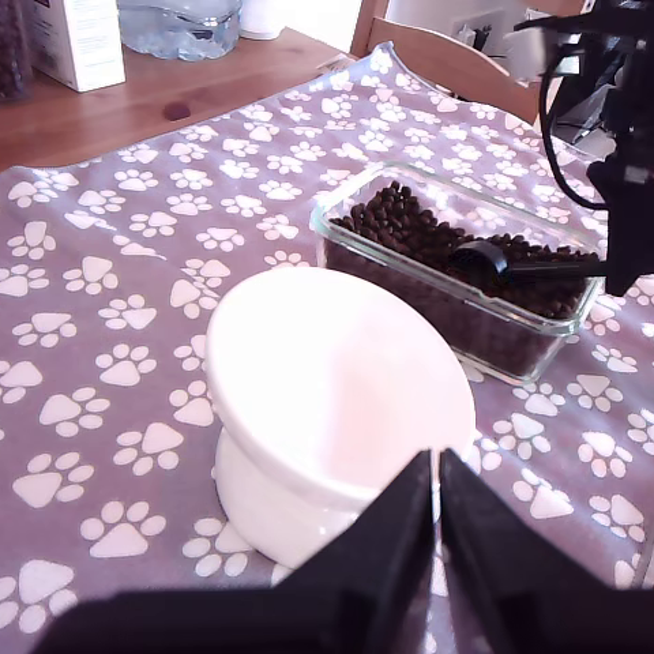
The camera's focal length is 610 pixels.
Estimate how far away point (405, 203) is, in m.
0.47
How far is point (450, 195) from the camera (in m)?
0.48
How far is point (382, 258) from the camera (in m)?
0.38
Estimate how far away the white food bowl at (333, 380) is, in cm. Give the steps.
Actual size ~ 12.5 cm
Edges: (216, 458), (424, 320)
Size in the image = sqrt((424 - 216)**2 + (458 - 320)**2) = 250 px
Distance from the camera = focal length * actual size / size in the image = 610 * 12.5 / 250 = 30.5 cm
